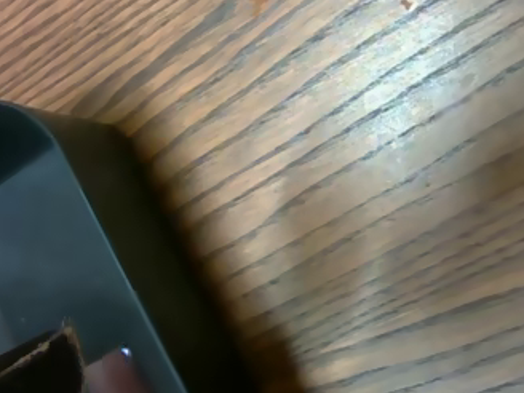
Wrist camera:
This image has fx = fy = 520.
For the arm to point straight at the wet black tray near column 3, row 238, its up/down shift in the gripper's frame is 38 millimetres down.
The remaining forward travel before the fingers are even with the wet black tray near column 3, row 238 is 99 millimetres.
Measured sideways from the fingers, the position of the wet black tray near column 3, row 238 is 127 millimetres left.
